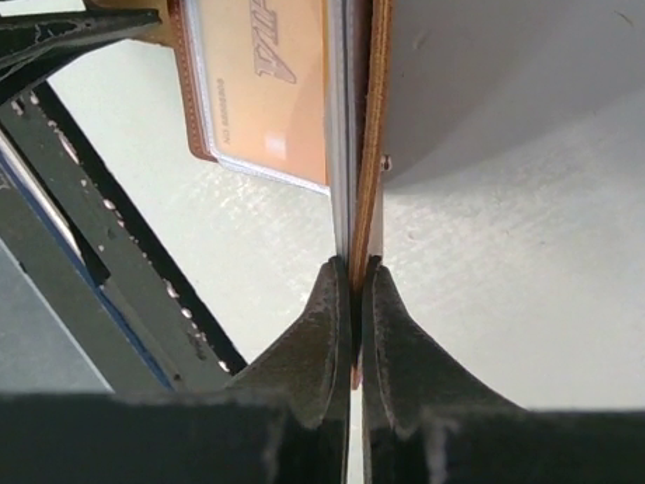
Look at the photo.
- the spot at (93,136) camera distance: 292 mm
- the spot at (0,291) camera range: 426 mm
- the spot at (107,187) range from camera: 307 mm
- farther from viewpoint the spot at (13,295) vs the spot at (204,295): the spot at (13,295)
- camera distance the spot at (311,14) minus the spot at (586,16): 25 mm
